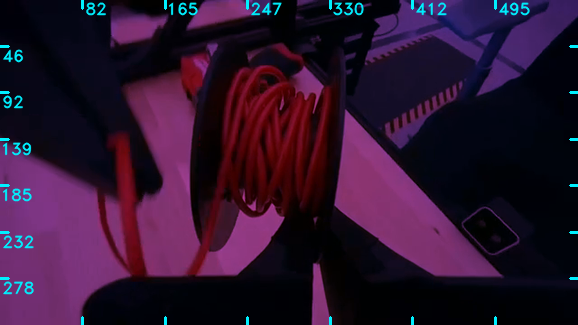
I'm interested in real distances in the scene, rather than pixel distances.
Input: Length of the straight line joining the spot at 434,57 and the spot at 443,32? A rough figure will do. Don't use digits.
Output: Fourteen inches.
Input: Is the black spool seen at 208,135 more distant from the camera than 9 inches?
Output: No.
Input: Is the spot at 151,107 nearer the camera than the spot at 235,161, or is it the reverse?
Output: The spot at 235,161.
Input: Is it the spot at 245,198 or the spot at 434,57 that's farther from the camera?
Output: The spot at 434,57.
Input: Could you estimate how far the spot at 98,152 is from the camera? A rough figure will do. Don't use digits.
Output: Three inches.
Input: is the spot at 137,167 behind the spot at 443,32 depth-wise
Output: No.
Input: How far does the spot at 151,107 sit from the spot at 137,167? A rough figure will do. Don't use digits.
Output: Fourteen inches.
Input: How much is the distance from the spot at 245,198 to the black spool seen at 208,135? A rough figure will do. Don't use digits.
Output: One inch.
